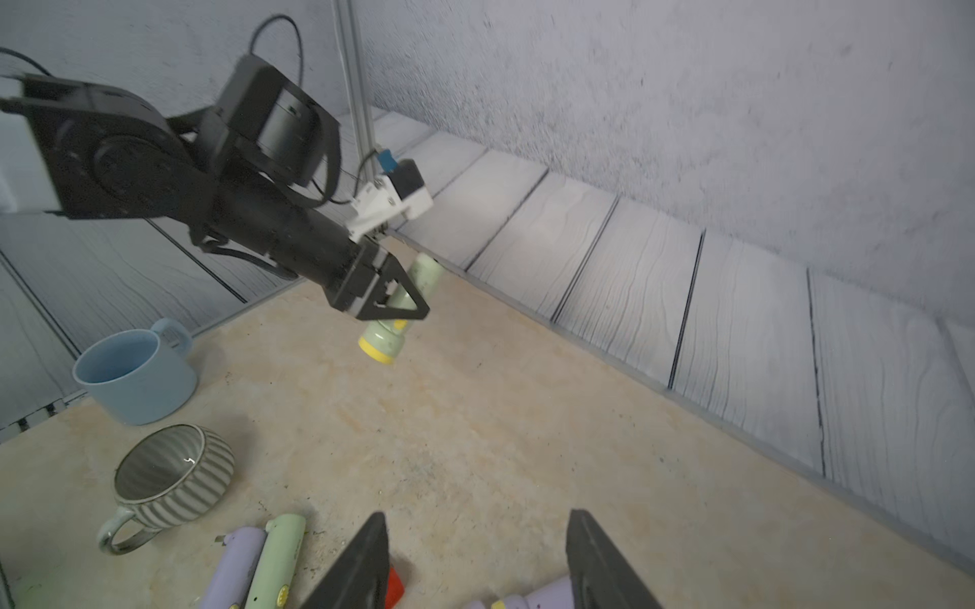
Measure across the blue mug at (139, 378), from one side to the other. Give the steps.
Actual size ≈ 12.3 cm
Edges: (124, 330), (153, 421)
Size in pixels = √((153 - 124)² + (421 - 330)²) = 96 px
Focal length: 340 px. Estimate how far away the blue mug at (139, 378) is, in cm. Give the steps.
Distance = focal length × actual size / size in pixels = 340 × 12.3 / 96 = 43.6 cm
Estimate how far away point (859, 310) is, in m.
0.396
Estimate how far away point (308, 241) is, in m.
0.285
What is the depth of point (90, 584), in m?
0.357
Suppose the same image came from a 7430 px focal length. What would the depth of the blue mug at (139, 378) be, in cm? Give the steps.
Distance = focal length × actual size / size in pixels = 7430 × 12.3 / 96 = 952.0 cm
